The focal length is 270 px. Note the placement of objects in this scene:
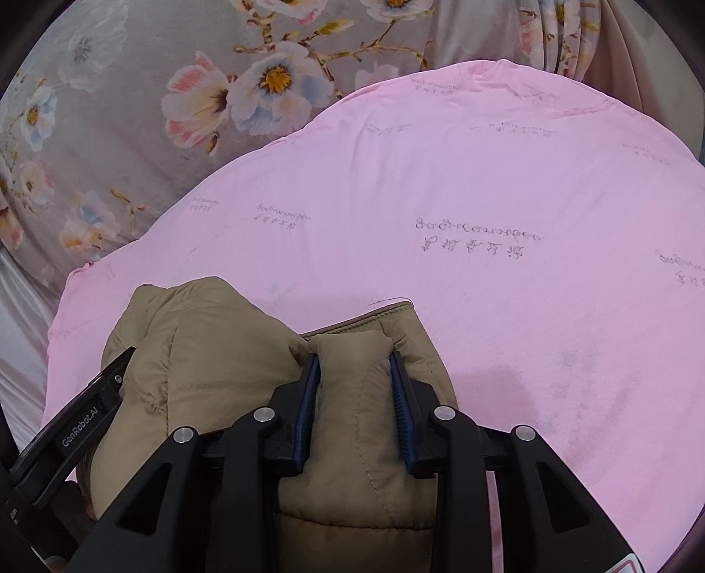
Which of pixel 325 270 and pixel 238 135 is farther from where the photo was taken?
pixel 238 135

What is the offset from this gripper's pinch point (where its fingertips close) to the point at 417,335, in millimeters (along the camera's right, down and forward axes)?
(29, -18, 0)

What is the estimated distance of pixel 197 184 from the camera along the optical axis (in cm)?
52.7

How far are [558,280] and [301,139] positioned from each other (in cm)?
49.1

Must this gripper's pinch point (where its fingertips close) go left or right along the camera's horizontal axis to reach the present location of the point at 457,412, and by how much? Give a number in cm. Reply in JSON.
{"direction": "right", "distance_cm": 3.1}

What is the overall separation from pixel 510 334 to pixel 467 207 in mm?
117

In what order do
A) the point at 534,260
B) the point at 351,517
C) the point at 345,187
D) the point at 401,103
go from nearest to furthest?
the point at 351,517 < the point at 534,260 < the point at 345,187 < the point at 401,103

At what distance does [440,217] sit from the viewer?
201 mm

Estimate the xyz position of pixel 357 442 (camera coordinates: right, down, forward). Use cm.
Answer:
(0.1, 4.7, 7.9)

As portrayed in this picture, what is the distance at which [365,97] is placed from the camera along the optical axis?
1.480 feet

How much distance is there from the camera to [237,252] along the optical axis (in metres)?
0.299

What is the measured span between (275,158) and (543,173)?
0.418 m

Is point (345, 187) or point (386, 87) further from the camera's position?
point (386, 87)

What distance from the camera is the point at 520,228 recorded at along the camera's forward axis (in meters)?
0.165

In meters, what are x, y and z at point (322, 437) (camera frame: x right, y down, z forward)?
(-0.011, 0.047, 0.082)

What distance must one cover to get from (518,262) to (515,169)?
0.129 metres

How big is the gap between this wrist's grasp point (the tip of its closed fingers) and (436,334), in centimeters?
4.9

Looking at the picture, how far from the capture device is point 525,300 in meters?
0.133

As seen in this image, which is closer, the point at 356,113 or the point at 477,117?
the point at 477,117

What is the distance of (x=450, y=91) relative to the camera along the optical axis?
40.2 centimetres

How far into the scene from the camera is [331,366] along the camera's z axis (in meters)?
0.108

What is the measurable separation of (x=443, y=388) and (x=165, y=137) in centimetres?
65.4

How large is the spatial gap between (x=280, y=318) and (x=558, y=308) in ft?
0.607

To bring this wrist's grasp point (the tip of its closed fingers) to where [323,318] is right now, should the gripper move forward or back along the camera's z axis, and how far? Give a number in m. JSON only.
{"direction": "forward", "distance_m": 0.054}

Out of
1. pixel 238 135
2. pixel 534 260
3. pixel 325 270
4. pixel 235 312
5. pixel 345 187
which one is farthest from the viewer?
pixel 238 135

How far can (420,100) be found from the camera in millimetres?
401

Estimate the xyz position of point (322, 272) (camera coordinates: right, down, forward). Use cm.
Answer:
(-2.5, -1.9, 21.4)
